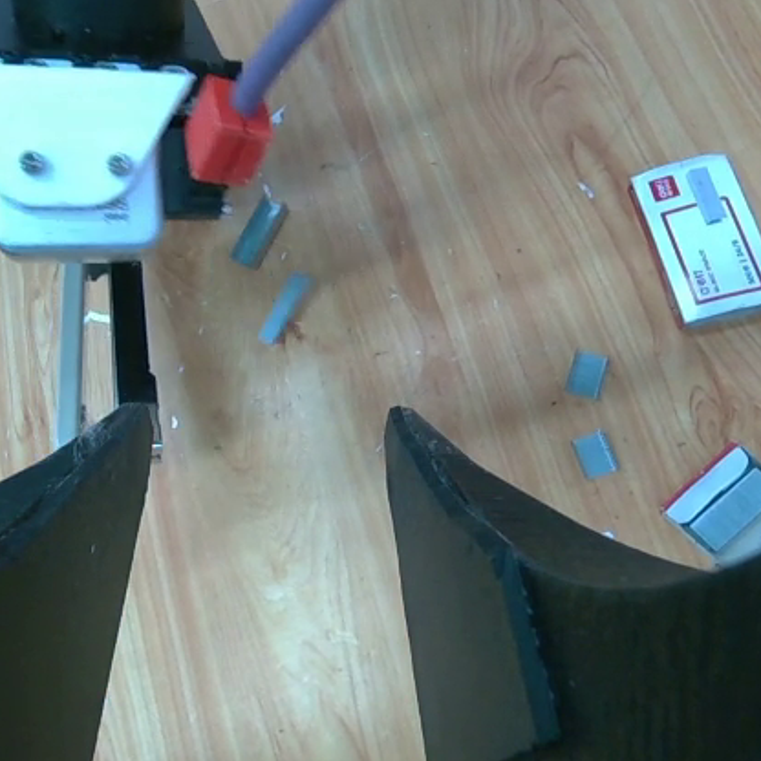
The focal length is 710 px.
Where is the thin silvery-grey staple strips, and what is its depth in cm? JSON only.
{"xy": [286, 308], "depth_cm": 34.1}
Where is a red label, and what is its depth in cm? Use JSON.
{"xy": [664, 187], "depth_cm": 29.8}
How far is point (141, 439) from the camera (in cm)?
14.2
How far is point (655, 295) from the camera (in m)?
0.299
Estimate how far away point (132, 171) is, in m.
0.171
